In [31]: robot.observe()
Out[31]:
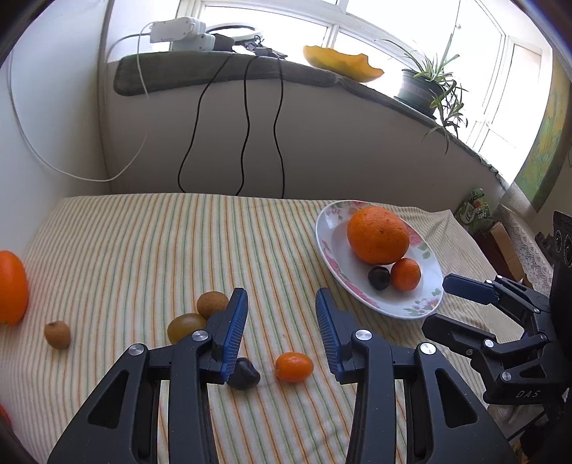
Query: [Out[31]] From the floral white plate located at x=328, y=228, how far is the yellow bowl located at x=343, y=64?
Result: 34.2cm
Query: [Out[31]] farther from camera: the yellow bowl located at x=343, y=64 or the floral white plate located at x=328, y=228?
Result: The yellow bowl
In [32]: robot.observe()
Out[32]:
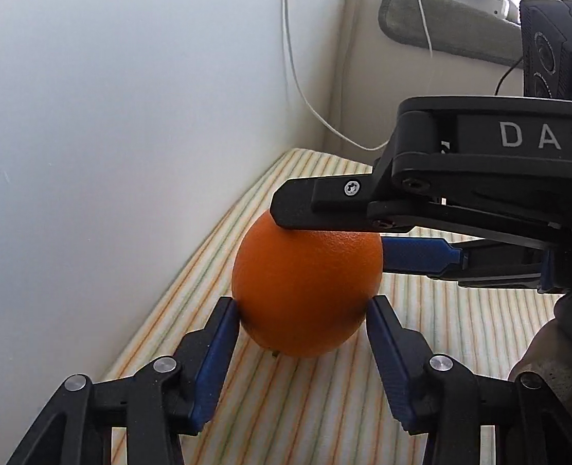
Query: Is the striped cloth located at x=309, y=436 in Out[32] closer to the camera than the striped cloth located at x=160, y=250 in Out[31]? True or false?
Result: True
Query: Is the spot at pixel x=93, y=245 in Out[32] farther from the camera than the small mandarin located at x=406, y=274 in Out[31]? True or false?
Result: False
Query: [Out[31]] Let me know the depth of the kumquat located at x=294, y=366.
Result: 13.5cm
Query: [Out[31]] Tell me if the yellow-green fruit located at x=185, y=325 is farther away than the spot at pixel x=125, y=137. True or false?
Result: False
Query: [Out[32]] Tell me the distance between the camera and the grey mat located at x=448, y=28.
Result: 30.9cm
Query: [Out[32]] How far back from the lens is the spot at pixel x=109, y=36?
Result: 8.5cm
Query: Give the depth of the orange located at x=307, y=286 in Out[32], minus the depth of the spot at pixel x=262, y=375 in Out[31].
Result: -3.4cm
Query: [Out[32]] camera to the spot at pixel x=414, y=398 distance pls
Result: 6.7cm
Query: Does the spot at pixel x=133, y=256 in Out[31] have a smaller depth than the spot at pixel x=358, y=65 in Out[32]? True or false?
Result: True
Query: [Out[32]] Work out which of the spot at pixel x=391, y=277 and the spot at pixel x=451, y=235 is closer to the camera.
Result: The spot at pixel x=391, y=277
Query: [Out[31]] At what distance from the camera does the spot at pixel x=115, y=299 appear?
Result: 14.8cm
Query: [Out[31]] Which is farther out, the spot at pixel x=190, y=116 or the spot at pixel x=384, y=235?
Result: The spot at pixel x=190, y=116
